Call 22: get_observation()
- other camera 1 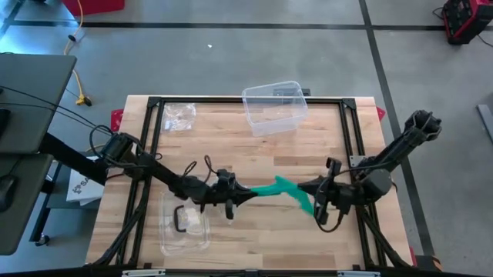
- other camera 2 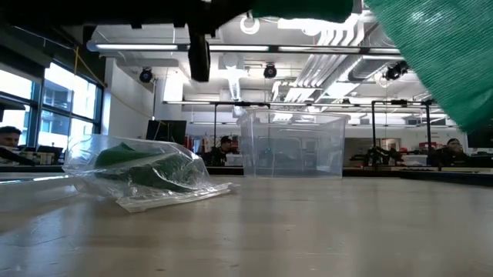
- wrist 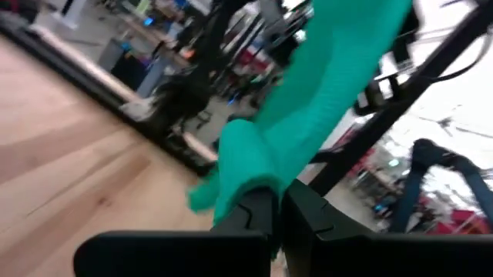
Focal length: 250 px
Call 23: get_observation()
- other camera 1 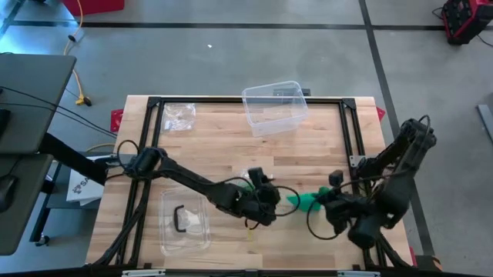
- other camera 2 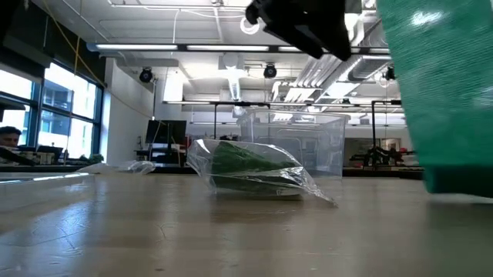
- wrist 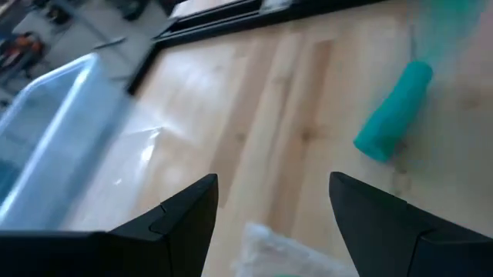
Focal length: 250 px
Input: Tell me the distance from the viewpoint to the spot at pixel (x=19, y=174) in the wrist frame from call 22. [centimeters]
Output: Estimated at 27.0cm.
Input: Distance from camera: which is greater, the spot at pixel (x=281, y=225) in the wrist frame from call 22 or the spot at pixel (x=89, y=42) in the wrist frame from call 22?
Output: The spot at pixel (x=89, y=42) in the wrist frame from call 22, it's more distant.
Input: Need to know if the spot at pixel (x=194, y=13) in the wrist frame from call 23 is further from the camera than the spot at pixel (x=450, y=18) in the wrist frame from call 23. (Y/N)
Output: Y
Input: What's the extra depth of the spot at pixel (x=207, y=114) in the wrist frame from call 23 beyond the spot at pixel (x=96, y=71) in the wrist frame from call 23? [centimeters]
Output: Just about 7.4cm.
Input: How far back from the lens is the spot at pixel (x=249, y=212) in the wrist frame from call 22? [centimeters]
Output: Maybe 6.9cm.
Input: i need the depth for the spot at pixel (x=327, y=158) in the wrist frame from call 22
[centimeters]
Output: Close to 53.2cm.
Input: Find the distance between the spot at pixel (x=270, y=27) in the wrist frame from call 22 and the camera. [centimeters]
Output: Roughly 39.9cm from the viewpoint.
